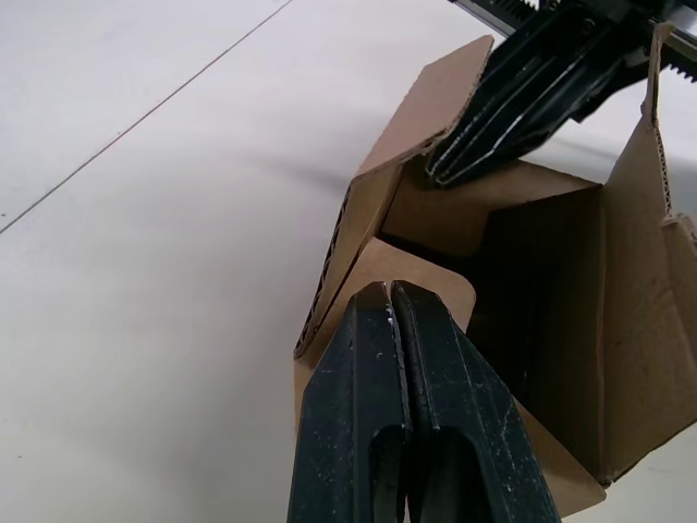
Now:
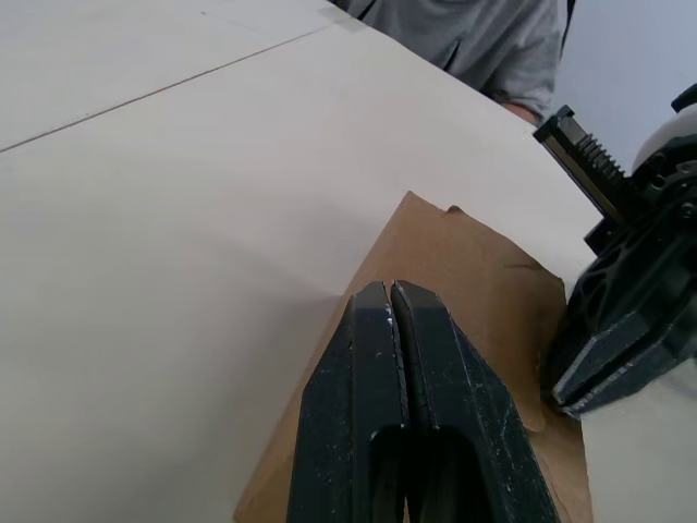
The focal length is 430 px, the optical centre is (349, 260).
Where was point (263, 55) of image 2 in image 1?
[271, 20]
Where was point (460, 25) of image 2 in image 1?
out of view
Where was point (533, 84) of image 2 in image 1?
out of view
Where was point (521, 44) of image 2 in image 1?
out of view
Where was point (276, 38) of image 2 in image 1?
out of view
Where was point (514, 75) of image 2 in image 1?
out of view
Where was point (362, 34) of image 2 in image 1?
out of view
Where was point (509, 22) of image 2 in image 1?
out of view
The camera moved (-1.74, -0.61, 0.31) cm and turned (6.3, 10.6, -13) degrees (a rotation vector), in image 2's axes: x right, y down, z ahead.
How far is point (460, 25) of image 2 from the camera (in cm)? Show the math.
In image 1: out of view, so can't triangulate
Depth by eye ≈ 81.1 cm
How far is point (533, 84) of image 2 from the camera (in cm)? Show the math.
In image 1: out of view, so can't triangulate
Depth by eye ≈ 83.4 cm
